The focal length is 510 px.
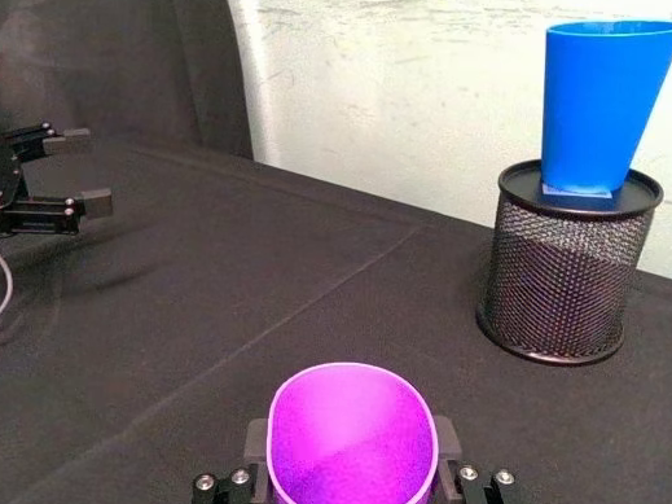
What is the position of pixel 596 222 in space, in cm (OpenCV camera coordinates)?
(12.9, -1.5, 25.8)

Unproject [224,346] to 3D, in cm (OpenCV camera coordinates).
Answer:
(-7.3, 6.2, 33.1)

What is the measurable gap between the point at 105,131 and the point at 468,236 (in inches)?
24.72

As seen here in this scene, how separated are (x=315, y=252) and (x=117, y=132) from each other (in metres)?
0.538

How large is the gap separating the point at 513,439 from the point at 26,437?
10.25 inches

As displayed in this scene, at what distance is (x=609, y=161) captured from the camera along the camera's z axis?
0.902 feet

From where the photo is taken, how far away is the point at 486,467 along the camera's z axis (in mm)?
243

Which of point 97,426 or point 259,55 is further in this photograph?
point 259,55

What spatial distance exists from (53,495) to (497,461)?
21.6 centimetres

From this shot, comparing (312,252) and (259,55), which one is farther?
(259,55)

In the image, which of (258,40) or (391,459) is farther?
(258,40)

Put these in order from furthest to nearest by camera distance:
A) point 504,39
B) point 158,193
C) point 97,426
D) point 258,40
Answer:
point 258,40 > point 504,39 > point 158,193 > point 97,426

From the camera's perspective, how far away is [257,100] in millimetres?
1028

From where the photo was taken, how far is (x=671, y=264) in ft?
2.023

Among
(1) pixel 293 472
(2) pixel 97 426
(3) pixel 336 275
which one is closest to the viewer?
(1) pixel 293 472

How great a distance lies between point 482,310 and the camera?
342 millimetres

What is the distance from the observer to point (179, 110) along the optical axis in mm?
864

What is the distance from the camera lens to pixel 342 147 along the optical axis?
92.4 cm

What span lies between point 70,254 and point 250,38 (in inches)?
26.38

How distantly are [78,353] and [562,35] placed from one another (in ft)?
1.111

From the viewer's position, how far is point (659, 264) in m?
0.626

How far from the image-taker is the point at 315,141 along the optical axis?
3.173ft

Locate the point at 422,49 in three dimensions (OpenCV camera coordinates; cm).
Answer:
(12.2, -28.5, 73.7)
